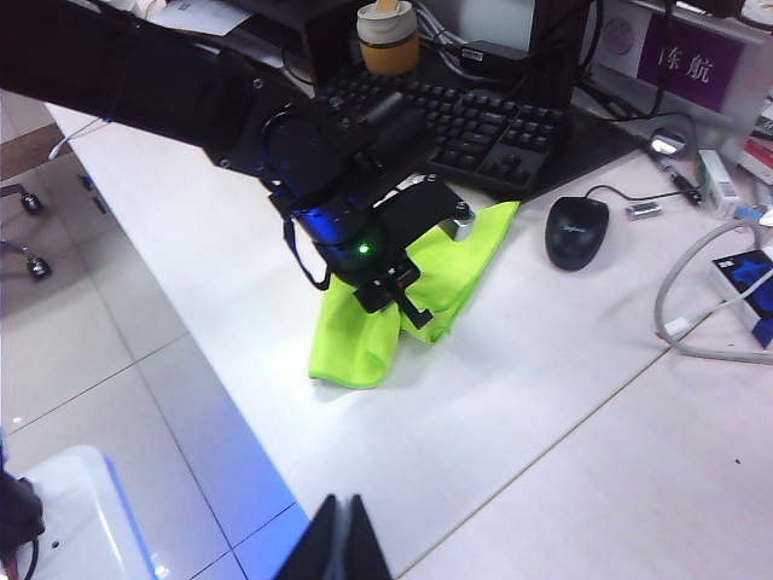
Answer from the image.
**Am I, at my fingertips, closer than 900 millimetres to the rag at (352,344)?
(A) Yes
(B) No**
A

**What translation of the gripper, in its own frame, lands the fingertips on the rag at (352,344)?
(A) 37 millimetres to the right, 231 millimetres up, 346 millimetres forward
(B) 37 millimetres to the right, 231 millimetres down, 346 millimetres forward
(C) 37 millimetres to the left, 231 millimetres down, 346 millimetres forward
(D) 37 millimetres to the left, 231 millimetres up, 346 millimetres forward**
C

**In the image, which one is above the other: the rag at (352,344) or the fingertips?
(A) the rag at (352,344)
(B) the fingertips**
A

